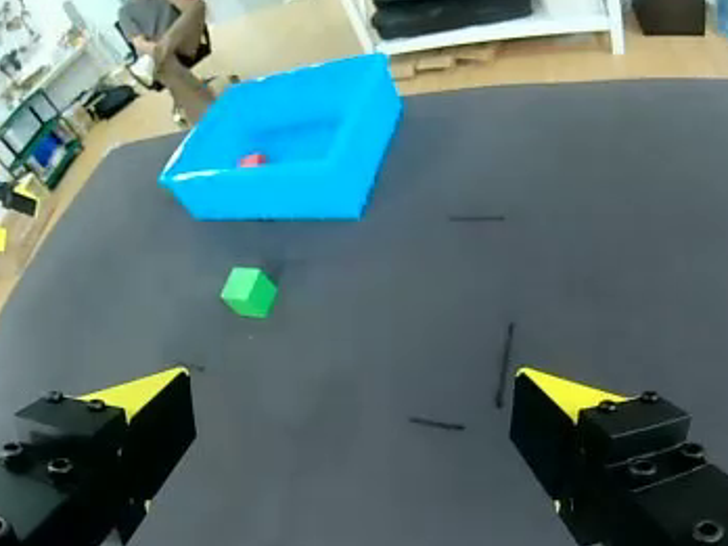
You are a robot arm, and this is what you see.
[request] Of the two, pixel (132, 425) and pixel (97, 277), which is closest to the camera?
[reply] Pixel (132, 425)
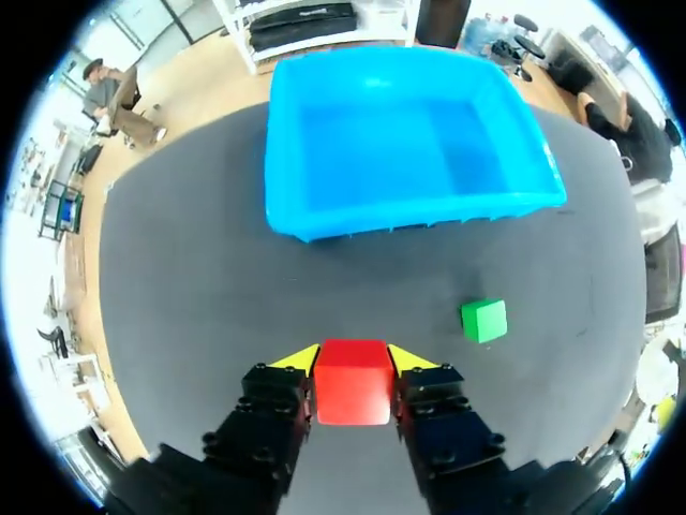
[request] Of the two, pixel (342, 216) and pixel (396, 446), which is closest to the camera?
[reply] Pixel (342, 216)
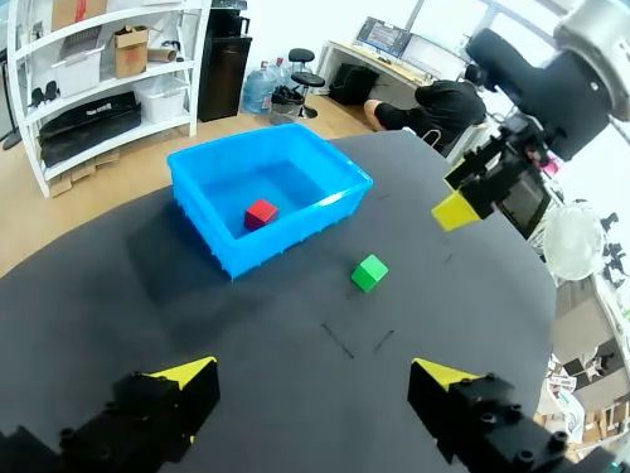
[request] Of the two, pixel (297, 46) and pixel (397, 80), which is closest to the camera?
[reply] Pixel (297, 46)
